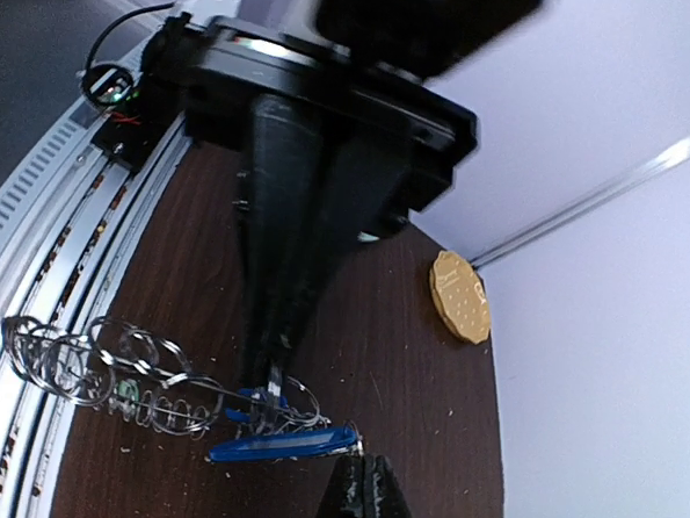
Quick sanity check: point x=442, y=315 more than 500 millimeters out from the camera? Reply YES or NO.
YES.
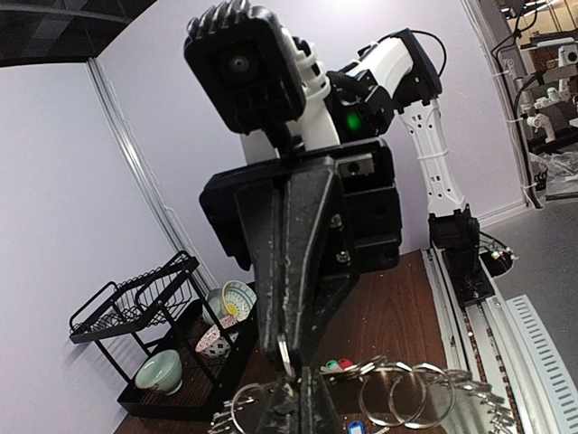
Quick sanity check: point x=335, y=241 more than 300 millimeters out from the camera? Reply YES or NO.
NO.
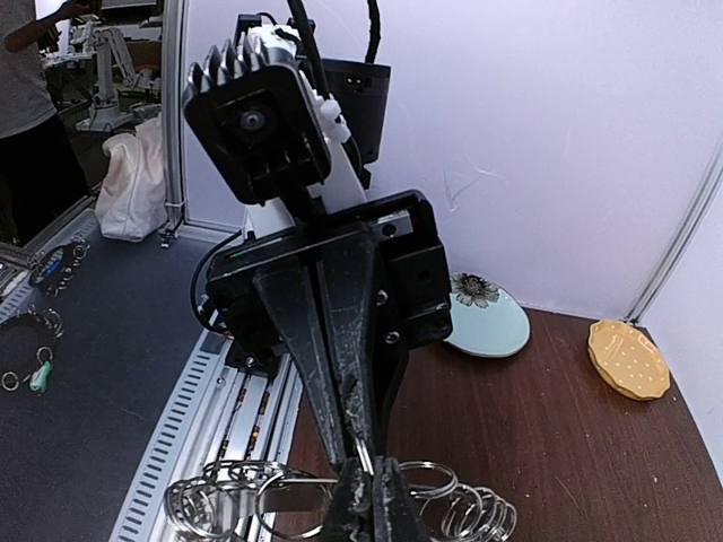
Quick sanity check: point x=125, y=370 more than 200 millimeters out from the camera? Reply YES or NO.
YES.
